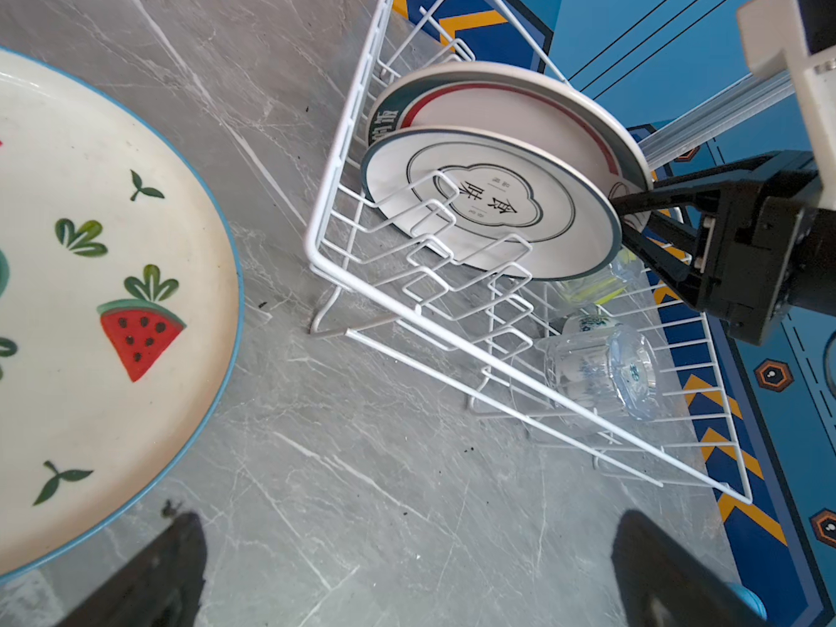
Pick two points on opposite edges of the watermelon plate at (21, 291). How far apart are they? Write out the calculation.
Real size ~ 20.1 cm
Opposite edges: (35, 61), (35, 567)
Apparent size = 567 - 61 = 506 px
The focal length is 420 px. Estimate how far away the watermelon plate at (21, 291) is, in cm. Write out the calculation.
Distance = focal length * real size / apparent size = 420 * 20.1 / 506 = 16.7 cm
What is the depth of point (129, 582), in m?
0.071
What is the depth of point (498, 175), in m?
0.265
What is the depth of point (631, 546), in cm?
9.0
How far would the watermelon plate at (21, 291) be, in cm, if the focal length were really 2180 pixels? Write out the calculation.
Distance = focal length * real size / apparent size = 2180 * 20.1 / 506 = 86.6 cm
